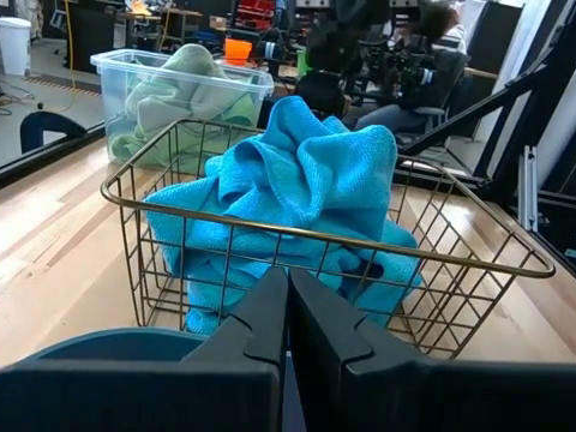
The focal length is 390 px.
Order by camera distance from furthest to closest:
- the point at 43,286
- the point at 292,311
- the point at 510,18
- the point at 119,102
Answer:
the point at 510,18, the point at 119,102, the point at 43,286, the point at 292,311

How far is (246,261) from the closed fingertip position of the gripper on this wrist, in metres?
0.160

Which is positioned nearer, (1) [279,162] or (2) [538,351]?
(1) [279,162]

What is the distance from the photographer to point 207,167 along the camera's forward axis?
0.351 metres

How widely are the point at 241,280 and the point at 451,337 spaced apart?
0.219 meters

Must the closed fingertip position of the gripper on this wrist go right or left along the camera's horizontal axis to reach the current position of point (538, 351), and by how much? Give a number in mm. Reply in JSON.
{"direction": "right", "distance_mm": 233}

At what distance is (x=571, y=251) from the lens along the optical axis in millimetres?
773

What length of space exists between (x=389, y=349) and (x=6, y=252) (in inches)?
15.71

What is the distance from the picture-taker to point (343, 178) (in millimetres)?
281

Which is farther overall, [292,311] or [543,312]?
[543,312]

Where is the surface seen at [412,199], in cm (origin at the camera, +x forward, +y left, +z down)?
(68.9, -21.2, -2.8)

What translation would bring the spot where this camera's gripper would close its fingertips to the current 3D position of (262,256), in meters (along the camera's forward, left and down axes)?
(0.151, 0.018, 0.007)

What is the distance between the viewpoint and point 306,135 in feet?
0.974

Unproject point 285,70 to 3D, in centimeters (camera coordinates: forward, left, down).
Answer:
(187.9, 1.8, -70.2)

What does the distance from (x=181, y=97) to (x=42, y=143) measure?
256 millimetres

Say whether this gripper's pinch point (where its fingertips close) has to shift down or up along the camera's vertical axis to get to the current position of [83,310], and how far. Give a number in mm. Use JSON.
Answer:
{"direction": "down", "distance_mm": 57}

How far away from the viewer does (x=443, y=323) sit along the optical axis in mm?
359

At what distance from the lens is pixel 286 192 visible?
10.15 inches

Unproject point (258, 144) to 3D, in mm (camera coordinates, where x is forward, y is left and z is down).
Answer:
(260, 20, -48)

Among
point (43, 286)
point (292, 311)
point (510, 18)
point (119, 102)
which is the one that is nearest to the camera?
point (292, 311)

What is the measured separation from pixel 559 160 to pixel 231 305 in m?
3.523

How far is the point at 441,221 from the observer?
624 mm

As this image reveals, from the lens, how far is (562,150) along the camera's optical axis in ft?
10.012

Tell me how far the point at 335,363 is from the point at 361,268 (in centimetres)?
22.7

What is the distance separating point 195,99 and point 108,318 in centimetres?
33.4

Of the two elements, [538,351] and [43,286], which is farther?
[538,351]

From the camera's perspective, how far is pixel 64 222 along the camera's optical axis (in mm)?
410
